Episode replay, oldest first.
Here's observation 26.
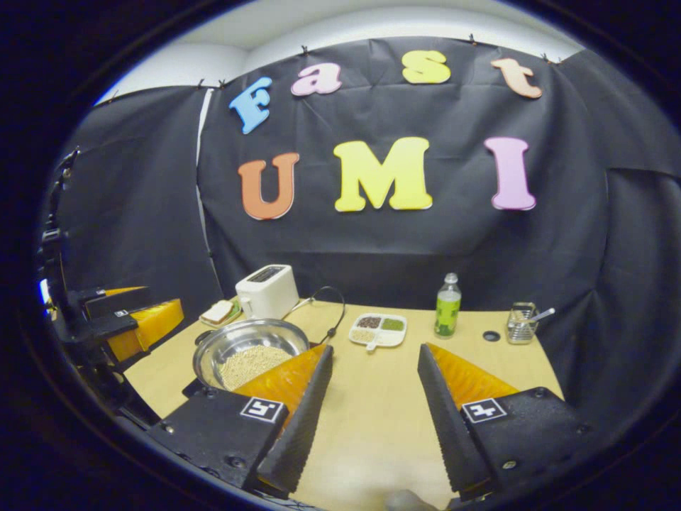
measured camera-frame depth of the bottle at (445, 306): 0.524 metres.
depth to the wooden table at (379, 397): 0.397 metres.
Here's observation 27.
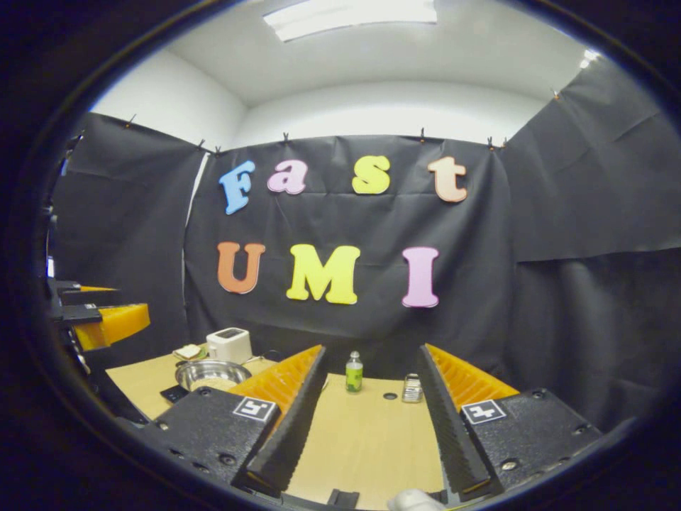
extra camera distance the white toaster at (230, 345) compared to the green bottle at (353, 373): 0.125 metres.
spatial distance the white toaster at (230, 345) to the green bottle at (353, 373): 0.544 metres.
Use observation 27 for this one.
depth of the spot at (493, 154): 0.937 metres.
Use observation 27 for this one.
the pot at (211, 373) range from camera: 0.673 metres.
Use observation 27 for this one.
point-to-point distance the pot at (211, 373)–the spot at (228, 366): 0.084 metres.
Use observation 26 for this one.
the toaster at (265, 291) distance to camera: 0.679 metres.
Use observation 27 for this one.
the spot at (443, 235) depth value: 0.961 metres.
